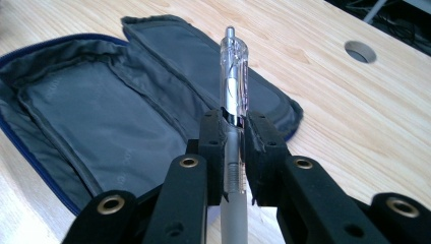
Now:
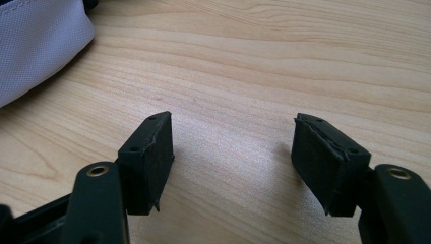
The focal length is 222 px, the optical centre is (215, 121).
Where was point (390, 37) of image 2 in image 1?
out of view
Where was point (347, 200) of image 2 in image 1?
on the gripper
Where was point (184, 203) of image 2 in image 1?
out of view
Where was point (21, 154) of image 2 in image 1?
out of view
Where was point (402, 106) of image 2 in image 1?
out of view
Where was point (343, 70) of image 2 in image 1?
out of view
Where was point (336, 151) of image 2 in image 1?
on the gripper
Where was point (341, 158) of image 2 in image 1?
on the gripper
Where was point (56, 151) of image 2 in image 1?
out of view
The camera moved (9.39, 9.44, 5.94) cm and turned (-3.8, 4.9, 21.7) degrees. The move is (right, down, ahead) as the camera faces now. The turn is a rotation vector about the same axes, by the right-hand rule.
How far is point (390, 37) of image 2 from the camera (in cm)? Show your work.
Match in image 1: out of view, so can't triangulate
Estimated depth ≈ 15.0 cm
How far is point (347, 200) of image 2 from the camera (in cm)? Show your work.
Match in image 1: it moves with the camera, so can't triangulate
Estimated depth ≈ 6.7 cm
